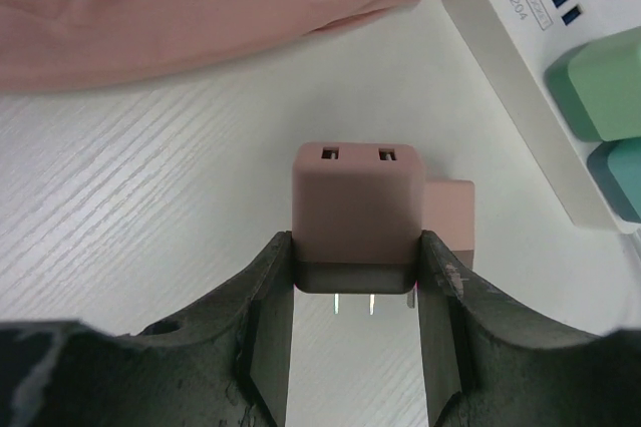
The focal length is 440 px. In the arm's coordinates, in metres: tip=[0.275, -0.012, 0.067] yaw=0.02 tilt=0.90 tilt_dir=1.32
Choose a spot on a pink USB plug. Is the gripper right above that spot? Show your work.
Pink USB plug: pixel (364, 200)
Going straight down, the gripper lands at: (358, 241)
Gap right in the image ≈ -0.005 m
Gap up in the image ≈ 0.016 m
Image right, in the arm's axes = (cos(yaw), sin(yaw)) = (cos(0.02), sin(0.02)) = (1.000, 0.020)
Image up, in the arm's axes = (-sin(yaw), cos(yaw)) = (-0.020, 1.000)
Move = gap right · image right + gap up · image up = -0.005 · (1.000, 0.020) + 0.016 · (-0.020, 1.000) = (-0.005, 0.016) m
New position = tip + move = (0.275, -0.012) + (-0.005, 0.016) = (0.270, 0.004) m
Length of the move = √((-0.005)² + 0.016²) = 0.017 m
Lined up (within 0.02 m)? 0.017 < 0.02, so yes
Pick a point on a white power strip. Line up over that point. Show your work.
White power strip: pixel (509, 18)
Going straight down, the gripper lands at: (358, 241)
Gap right in the image ≈ 0.079 m
Gap up in the image ≈ 0.093 m
Image right, in the arm's axes = (cos(yaw), sin(yaw)) = (cos(0.02), sin(0.02)) = (1.000, 0.020)
Image up, in the arm's axes = (-sin(yaw), cos(yaw)) = (-0.020, 1.000)
Move = gap right · image right + gap up · image up = 0.079 · (1.000, 0.020) + 0.093 · (-0.020, 1.000) = (0.077, 0.095) m
New position = tip + move = (0.275, -0.012) + (0.077, 0.095) = (0.352, 0.083) m
Length of the move = √(0.077² + 0.095²) = 0.122 m
Lined up already (within 0.02 m)? 0.122 ≥ 0.02, so no
